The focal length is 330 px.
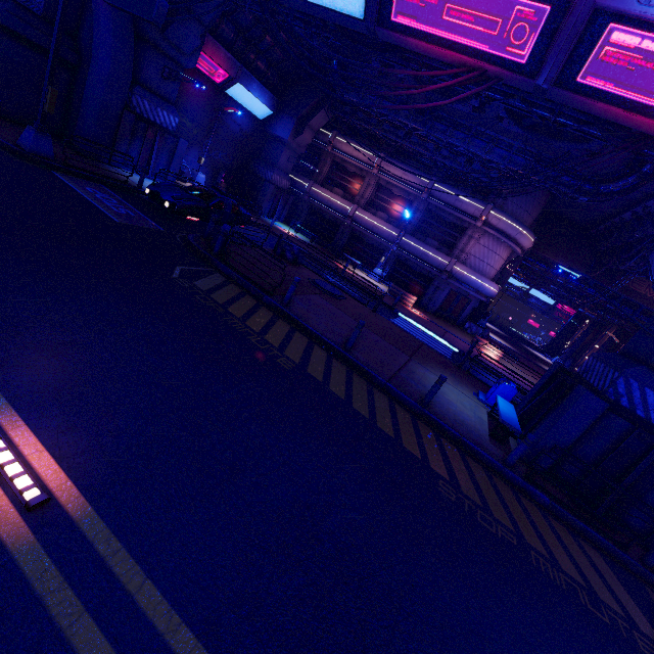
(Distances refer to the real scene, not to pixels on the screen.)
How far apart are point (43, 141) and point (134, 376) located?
42.7 feet

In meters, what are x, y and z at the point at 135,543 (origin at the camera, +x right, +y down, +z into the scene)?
(-1.96, 2.22, 3.35)

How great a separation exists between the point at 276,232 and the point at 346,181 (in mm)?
10123

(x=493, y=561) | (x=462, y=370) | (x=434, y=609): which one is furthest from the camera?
(x=462, y=370)

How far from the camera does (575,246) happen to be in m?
30.0

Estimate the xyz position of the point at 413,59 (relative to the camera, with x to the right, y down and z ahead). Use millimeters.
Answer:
(3270, -10119, 12383)

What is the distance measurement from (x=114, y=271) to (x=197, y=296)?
1994 mm

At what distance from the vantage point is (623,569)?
758cm

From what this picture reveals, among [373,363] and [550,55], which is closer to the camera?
[550,55]

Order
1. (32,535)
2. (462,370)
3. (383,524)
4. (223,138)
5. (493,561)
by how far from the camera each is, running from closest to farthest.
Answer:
(32,535), (383,524), (493,561), (462,370), (223,138)

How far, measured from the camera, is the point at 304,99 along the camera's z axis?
26.4 meters

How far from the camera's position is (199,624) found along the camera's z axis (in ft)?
9.99

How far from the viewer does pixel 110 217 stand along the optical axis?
1109 cm

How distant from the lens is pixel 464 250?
26.5 meters

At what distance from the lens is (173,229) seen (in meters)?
13.4

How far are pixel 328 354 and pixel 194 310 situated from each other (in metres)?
4.03

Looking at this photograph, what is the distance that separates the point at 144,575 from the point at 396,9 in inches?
499

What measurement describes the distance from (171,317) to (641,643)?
428 inches

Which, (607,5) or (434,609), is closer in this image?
(434,609)

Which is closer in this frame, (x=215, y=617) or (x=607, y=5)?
(x=215, y=617)

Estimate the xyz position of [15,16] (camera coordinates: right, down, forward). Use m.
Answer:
(-12.79, -12.75, 13.45)

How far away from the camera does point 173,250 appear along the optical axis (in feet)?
36.8

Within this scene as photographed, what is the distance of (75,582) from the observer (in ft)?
9.44
